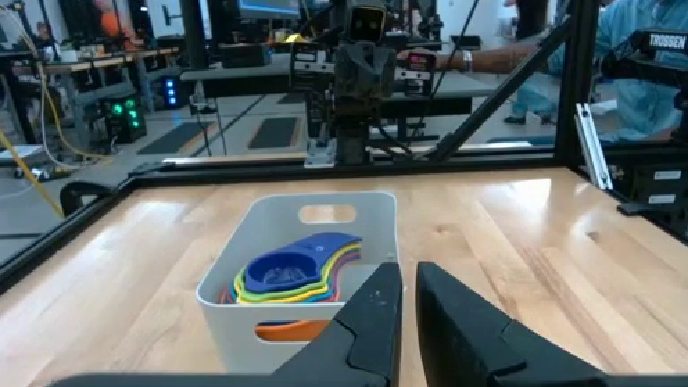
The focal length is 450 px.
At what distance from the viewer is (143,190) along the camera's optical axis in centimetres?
75.2

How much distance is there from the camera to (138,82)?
17.663 ft

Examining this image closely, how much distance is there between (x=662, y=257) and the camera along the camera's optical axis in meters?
0.44

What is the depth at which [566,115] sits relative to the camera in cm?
71.4

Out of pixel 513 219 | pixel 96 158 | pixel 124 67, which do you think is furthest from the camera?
pixel 124 67

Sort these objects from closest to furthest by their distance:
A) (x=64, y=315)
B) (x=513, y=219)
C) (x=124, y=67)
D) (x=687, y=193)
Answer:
(x=64, y=315) → (x=513, y=219) → (x=687, y=193) → (x=124, y=67)

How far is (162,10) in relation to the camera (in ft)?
16.13

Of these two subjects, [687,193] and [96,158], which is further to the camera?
[96,158]

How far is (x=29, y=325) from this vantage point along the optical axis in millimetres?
410

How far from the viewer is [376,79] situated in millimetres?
504

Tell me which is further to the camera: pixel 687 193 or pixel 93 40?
pixel 93 40

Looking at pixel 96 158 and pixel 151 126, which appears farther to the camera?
pixel 151 126

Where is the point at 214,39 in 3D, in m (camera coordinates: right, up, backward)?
(-0.333, 0.396, -1.190)

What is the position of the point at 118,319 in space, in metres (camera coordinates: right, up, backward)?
(-0.204, -0.114, -0.409)

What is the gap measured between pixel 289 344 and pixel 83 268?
0.34 meters

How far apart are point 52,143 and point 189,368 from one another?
4.98 metres

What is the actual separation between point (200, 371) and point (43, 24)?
201.38 inches

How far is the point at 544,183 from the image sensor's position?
0.67 meters

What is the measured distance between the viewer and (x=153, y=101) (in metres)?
5.51

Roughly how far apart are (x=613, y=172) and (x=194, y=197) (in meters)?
0.70

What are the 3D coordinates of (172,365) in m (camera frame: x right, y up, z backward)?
(-0.132, -0.133, -0.347)

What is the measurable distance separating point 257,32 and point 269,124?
3.60m

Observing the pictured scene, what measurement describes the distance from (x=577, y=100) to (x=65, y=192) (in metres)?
0.80
